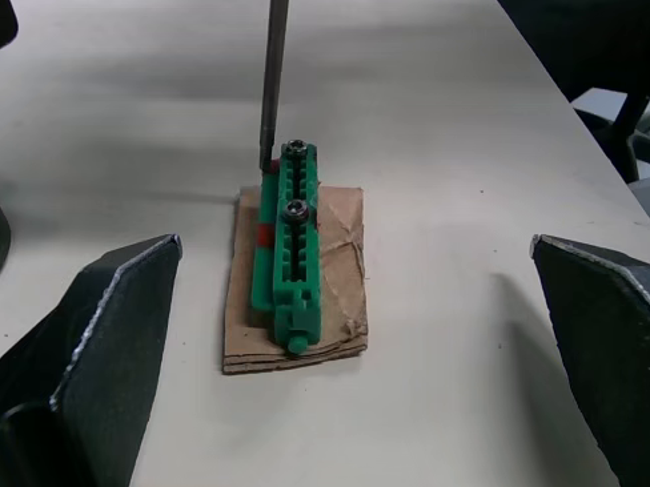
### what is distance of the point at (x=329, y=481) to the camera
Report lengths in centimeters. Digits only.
8.8

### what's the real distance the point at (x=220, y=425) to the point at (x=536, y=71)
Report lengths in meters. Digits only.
0.163

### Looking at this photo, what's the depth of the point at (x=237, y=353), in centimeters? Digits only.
9.7

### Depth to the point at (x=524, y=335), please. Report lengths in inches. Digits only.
4.2

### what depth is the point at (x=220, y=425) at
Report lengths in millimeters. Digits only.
94

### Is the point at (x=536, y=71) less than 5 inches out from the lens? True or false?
False

